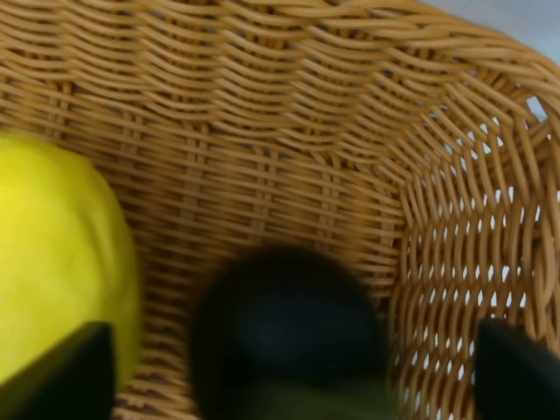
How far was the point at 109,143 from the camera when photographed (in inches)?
7.69

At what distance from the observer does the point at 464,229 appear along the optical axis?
0.180 metres

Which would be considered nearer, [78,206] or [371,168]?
[78,206]

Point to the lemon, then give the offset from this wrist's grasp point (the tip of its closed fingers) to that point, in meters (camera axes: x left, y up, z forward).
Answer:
[52, 253], offset (0.057, 0.022, 0.004)

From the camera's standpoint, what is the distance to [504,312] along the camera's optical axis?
0.161m

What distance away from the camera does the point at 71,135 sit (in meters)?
0.192

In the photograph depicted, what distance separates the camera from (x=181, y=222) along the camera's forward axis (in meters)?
0.199

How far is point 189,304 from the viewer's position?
0.648 ft

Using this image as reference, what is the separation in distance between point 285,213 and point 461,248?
65 millimetres

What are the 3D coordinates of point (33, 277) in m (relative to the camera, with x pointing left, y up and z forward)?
(0.056, -0.015, 0.121)

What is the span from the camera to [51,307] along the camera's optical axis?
122mm

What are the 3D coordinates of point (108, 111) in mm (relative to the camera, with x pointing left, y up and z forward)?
(63, 38, 194)

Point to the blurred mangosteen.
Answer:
[285, 333]

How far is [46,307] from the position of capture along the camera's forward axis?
0.122m

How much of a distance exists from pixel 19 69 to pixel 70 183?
7.7 centimetres

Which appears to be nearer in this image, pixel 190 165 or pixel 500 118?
pixel 500 118

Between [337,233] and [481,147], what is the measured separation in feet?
0.202

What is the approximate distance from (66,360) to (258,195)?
0.370 ft

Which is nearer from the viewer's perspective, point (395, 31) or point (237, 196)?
point (395, 31)
